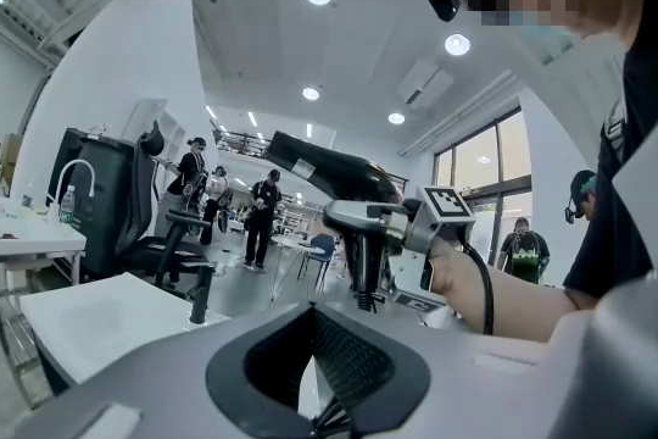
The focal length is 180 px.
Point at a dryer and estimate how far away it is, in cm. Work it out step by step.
Position in the image: (325, 167)
Opposite edges: (325, 193), (338, 152)
Size in the image = sqrt((338 - 325)^2 + (193 - 152)^2) = 43 px
True size ≈ 6.1 cm
Depth = focal length * true size / size in the image = 180 * 6.1 / 43 = 25.5 cm
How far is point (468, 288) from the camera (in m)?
0.17
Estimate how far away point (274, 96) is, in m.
5.24
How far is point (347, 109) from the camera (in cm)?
508.7
